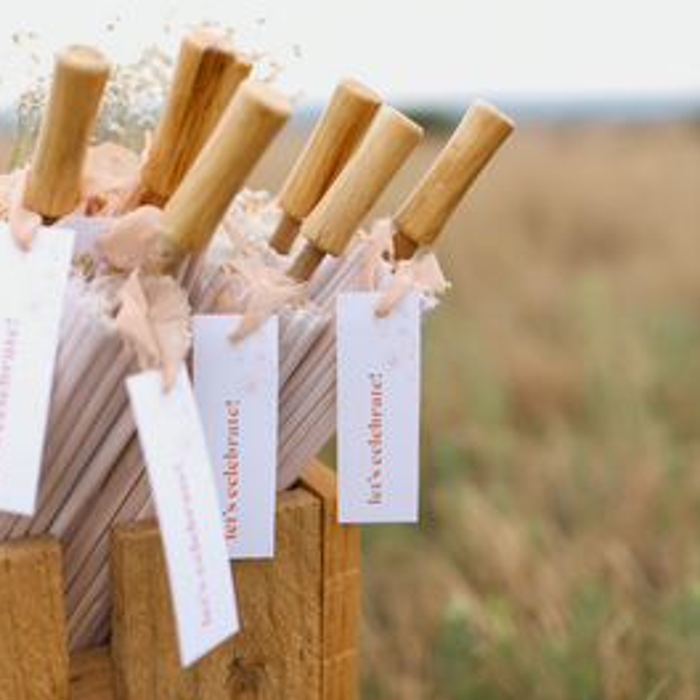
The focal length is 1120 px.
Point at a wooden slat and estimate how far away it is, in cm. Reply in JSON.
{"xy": [91, 696], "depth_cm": 66.6}
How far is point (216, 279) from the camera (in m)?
0.646
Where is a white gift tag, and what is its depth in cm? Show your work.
Pixel: (186, 513)
Endpoints: (157, 372), (210, 648)
Size in pixels = √((210 - 157)² + (648 - 372)²) = 281 px
Actual size ≈ 14.2 cm
Distance from the camera = focal length × actual size / size in pixels = 1120 × 14.2 / 281 = 56.6 cm
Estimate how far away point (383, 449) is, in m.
0.684
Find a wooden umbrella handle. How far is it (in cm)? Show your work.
Pixel: (218, 173)
Endpoints: (155, 271), (271, 88)
Size in pixels = √((271 - 155)² + (271 - 88)²) = 217 px
Actual size ≈ 10.5 cm
Distance from the camera = focal length × actual size / size in pixels = 1120 × 10.5 / 217 = 54.2 cm
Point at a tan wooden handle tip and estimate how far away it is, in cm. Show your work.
Pixel: (67, 131)
Endpoints: (46, 216), (86, 46)
Size in pixels = √((86 - 46)² + (216 - 46)²) = 175 px
Actual size ≈ 8.7 cm
Distance from the camera = focal length × actual size / size in pixels = 1120 × 8.7 / 175 = 55.7 cm
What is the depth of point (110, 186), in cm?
63.7
